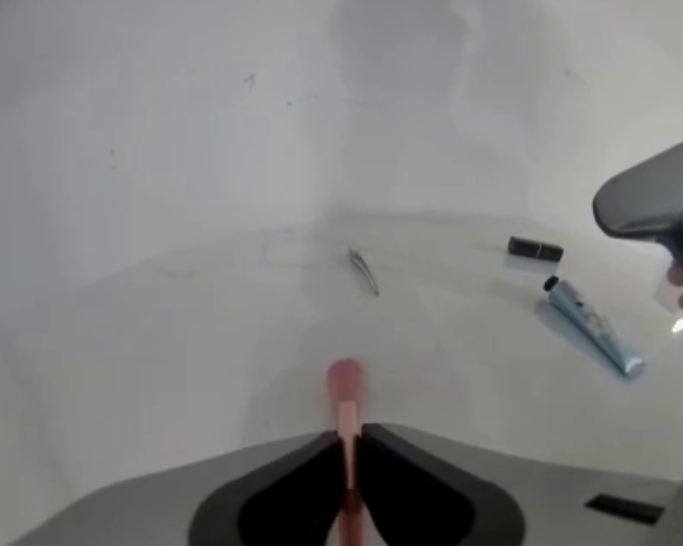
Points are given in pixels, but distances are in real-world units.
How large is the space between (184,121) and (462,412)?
1.524 feet

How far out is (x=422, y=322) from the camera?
7.25 inches

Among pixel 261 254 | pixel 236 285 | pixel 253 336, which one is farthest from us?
pixel 261 254

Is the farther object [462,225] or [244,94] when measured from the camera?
[462,225]

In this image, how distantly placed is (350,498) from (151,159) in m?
0.471

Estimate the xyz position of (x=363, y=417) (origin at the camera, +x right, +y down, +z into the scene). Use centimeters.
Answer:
(1.3, 7.7, 12.6)

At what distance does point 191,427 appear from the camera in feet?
0.360

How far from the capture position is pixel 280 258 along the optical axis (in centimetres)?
27.2

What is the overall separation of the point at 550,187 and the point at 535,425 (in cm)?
53.1

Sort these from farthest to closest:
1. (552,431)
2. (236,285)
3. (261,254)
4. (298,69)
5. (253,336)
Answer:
(298,69), (261,254), (236,285), (253,336), (552,431)

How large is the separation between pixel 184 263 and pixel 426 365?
269 mm

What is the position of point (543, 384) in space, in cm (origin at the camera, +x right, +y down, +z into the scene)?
(12.9, 6.7, 13.2)

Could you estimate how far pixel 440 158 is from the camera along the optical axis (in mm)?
407

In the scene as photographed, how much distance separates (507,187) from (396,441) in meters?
0.511

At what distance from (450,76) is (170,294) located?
485mm

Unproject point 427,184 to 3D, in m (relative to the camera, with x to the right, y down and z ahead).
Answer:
(0.144, -0.151, 0.422)

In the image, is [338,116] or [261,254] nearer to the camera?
[261,254]

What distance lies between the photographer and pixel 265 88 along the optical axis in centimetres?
32.8

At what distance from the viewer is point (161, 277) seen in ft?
0.794

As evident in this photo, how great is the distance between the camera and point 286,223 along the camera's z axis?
411mm

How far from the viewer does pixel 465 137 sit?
1.300 ft

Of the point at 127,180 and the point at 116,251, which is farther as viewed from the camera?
the point at 116,251

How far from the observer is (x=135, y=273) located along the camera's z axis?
0.252 metres
